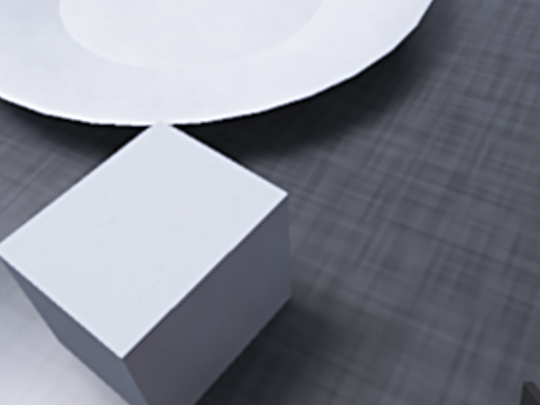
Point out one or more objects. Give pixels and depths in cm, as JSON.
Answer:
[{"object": "plate", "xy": [183, 2], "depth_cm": 22.7}, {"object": "block", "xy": [158, 268], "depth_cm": 10.8}]

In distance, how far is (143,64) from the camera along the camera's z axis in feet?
0.669

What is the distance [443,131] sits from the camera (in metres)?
0.182

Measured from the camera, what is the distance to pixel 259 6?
223mm

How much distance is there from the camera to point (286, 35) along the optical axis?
0.690 ft

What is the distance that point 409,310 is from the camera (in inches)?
5.64

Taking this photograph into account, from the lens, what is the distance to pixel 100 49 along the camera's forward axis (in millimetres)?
210
